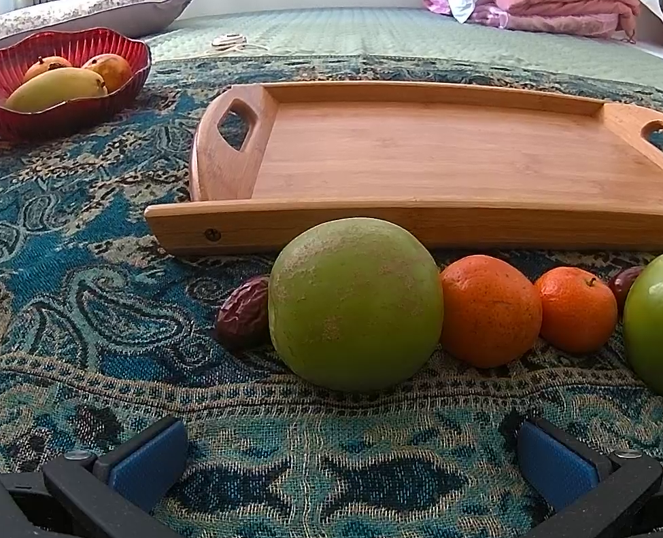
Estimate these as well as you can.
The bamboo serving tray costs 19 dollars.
1. I'd like the distance from the camera to point (x=155, y=321). Use mm.
193 mm
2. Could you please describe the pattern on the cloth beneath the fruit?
The cloth has a paisley pattern in blue, teal and beige.
3. what's the real distance the wooden tray at (x=447, y=160) to point (x=403, y=450)
Use mm.
218 mm
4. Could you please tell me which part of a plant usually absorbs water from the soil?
The roots
5. I'd like to know which is nearer the camera: the wooden tray at (x=447, y=160) or point (x=403, y=450).
point (x=403, y=450)
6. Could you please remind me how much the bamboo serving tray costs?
19 dollars
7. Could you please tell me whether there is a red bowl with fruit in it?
Yes, there is.
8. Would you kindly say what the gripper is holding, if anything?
It is holding nothing.
9. What depth does the camera see the larger green apple at (x=355, y=303) at, in mm?
141 mm
